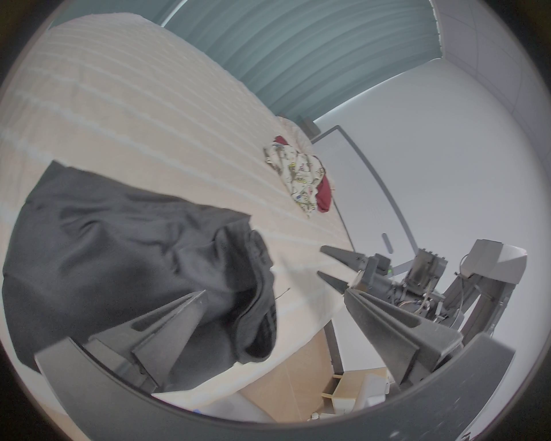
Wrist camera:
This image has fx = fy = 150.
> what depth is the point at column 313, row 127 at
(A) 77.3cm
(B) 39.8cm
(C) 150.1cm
(C)
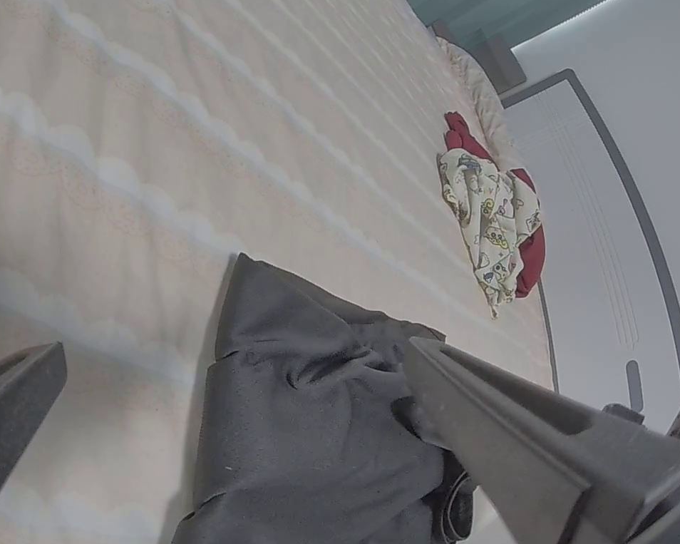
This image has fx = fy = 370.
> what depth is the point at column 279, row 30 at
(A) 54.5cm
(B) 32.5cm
(B)
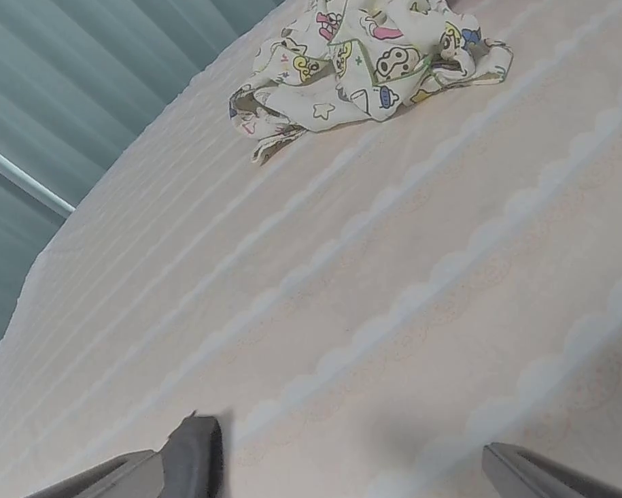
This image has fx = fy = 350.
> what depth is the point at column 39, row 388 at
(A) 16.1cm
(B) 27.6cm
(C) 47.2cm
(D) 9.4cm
(C)
